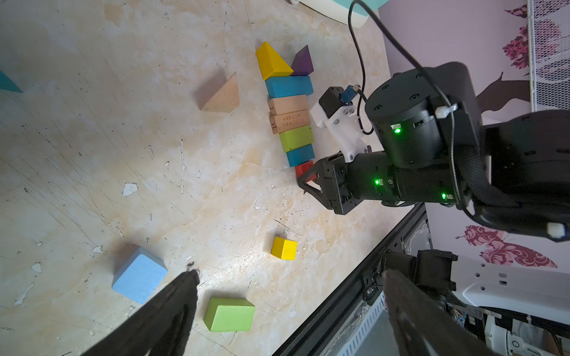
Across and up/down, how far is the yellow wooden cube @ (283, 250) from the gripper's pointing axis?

Left: 4 millimetres, down: 130 millimetres

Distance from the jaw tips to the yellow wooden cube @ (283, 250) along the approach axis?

Approx. 138 millimetres

